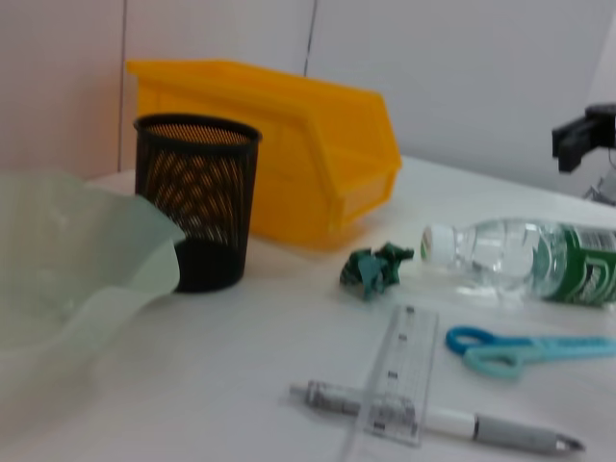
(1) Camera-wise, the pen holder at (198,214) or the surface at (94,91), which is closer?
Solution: the pen holder at (198,214)
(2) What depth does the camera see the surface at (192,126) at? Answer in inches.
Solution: ~16.8 inches
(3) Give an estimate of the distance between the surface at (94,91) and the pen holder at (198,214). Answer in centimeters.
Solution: ~23.9 centimeters
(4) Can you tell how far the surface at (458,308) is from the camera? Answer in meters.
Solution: ~0.423 meters
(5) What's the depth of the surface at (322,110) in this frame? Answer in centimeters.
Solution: ~56.8 centimeters
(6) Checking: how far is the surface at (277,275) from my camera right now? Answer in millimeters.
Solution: ~428 millimeters
